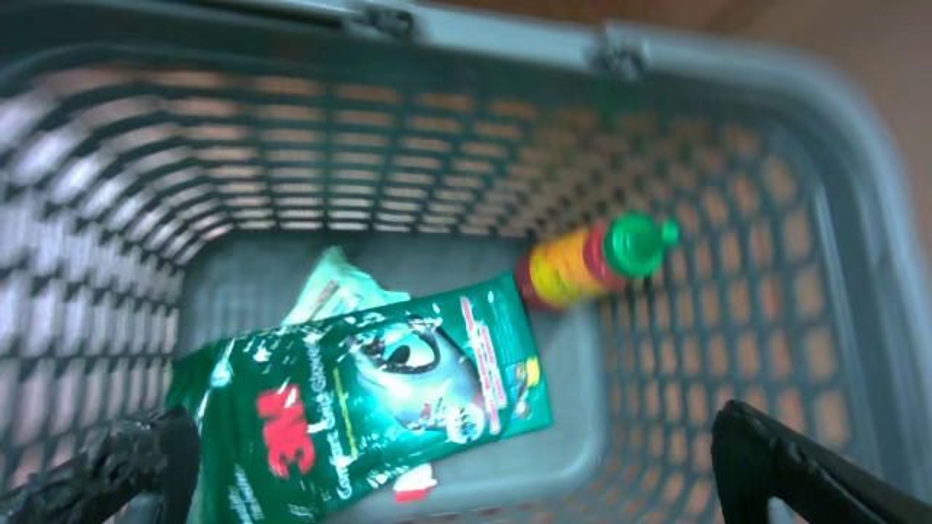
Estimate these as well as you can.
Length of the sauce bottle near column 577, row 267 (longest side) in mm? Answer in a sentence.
The longest visible dimension of the sauce bottle near column 577, row 267 is 137 mm.

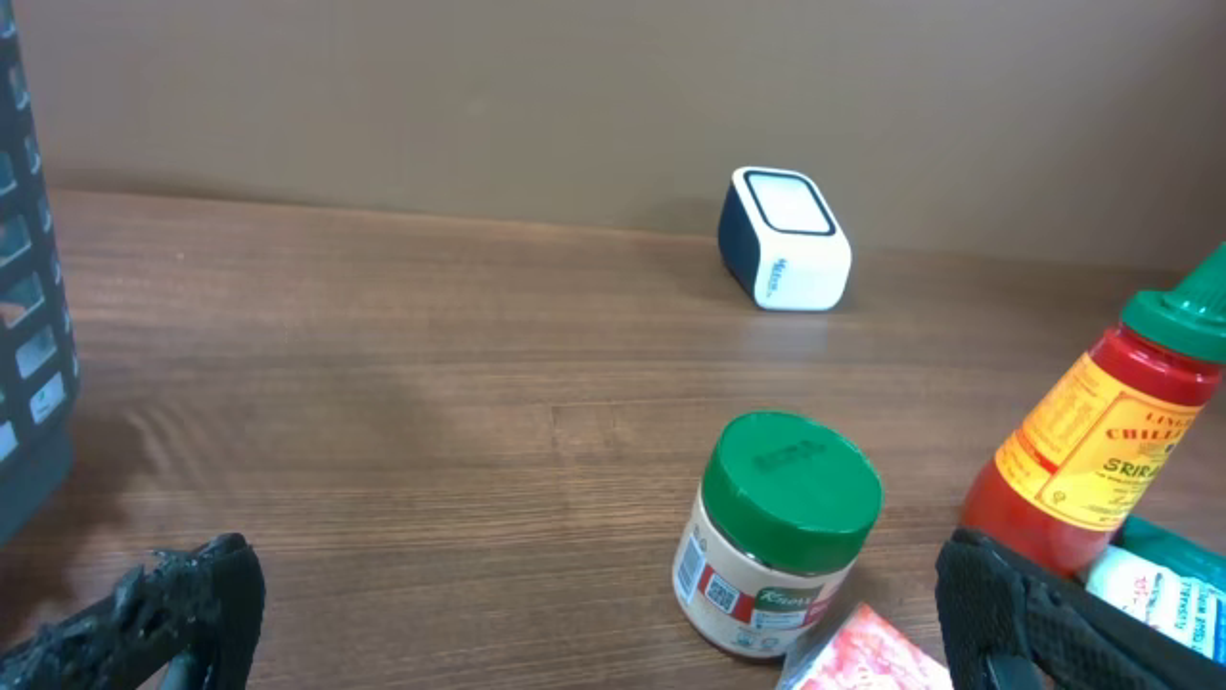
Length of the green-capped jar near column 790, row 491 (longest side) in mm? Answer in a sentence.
The longest visible dimension of the green-capped jar near column 790, row 491 is 100 mm.

